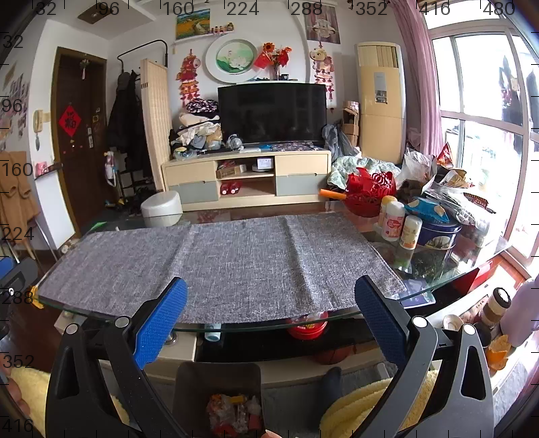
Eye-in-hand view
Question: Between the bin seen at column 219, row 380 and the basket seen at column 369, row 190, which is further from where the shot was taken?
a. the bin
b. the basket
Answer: b. the basket

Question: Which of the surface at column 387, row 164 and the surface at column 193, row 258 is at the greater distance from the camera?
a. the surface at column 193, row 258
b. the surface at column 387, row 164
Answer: b. the surface at column 387, row 164

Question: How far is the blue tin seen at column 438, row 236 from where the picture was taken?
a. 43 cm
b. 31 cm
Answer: a. 43 cm

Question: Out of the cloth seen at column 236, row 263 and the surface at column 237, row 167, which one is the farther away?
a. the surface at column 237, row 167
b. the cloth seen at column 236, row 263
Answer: a. the surface at column 237, row 167

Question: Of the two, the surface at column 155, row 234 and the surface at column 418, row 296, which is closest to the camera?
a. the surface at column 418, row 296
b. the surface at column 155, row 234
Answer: a. the surface at column 418, row 296

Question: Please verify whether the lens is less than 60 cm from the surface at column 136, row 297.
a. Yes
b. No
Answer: a. Yes

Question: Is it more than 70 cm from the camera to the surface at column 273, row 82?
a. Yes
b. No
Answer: a. Yes

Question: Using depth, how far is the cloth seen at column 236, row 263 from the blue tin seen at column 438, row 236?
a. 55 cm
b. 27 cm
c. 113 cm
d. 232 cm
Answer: a. 55 cm

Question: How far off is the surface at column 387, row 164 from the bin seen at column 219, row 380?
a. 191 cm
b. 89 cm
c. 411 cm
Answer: a. 191 cm

